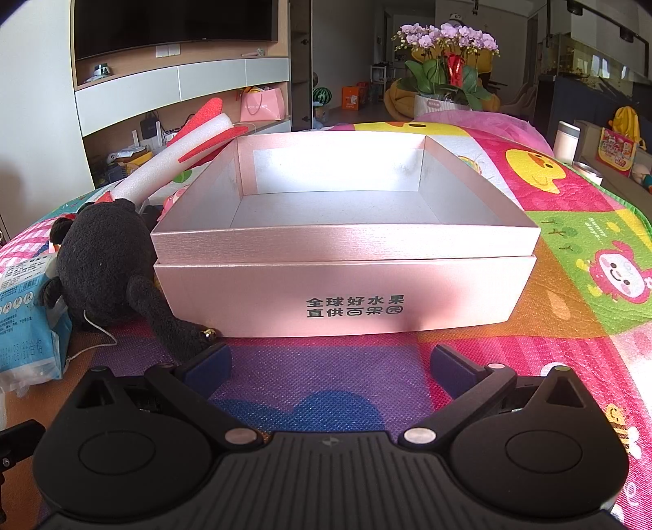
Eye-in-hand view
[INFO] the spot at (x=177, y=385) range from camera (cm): 7.2
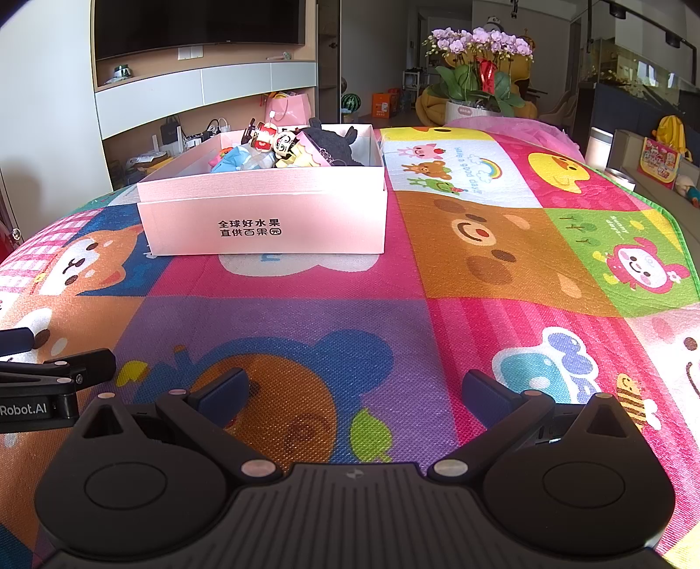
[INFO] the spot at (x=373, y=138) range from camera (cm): 29.1
